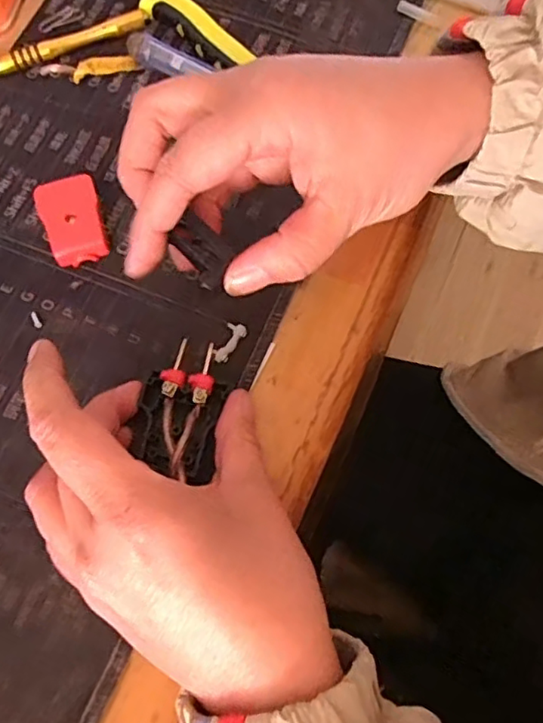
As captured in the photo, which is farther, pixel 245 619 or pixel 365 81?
pixel 365 81

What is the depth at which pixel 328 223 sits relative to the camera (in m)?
0.23

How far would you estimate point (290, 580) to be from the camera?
20.3 centimetres

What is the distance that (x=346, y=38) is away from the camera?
357 millimetres

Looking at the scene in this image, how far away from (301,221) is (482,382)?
0.29 m

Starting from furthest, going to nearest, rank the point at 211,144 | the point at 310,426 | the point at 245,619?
the point at 310,426
the point at 211,144
the point at 245,619

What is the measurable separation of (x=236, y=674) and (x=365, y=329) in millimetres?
167

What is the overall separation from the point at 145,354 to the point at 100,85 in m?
0.16

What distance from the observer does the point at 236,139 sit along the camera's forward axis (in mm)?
215

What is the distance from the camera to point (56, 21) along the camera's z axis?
352mm

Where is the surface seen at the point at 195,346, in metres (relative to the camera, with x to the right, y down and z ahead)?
(-0.036, -0.007, 0.285)

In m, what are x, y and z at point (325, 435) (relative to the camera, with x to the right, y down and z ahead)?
(0.025, 0.034, 0.281)

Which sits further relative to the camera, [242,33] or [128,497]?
[242,33]

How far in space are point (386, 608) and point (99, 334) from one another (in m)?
0.36

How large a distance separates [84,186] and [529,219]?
0.21 meters

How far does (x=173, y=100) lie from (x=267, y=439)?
0.475 ft

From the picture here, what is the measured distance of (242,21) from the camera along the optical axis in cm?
35.2

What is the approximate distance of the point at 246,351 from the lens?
11.20 inches

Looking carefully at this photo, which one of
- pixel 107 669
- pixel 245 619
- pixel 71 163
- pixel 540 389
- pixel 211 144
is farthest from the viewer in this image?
pixel 540 389

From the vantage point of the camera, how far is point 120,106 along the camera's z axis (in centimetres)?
33.1

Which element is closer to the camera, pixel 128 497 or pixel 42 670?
pixel 128 497

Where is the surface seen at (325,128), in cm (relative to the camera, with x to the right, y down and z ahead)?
(1.9, -8.1, 21.5)

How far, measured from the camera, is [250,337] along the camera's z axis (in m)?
0.29
